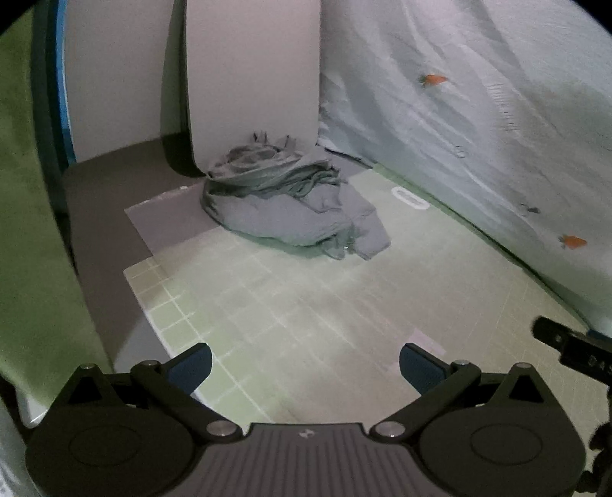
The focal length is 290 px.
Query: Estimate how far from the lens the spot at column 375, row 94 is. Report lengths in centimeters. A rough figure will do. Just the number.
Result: 57
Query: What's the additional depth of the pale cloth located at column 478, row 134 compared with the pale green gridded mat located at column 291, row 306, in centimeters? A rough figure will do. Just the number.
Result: 9
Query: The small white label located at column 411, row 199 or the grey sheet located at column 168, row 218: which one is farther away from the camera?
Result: small white label
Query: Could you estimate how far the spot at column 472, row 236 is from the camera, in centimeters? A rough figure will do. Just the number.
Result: 56
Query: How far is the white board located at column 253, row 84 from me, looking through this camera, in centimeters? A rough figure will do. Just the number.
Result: 52
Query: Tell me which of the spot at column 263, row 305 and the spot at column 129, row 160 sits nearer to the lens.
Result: spot at column 263, row 305
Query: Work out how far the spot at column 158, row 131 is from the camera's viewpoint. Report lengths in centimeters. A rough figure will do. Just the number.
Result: 49
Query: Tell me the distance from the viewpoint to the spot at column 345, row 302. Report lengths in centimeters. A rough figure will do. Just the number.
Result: 39
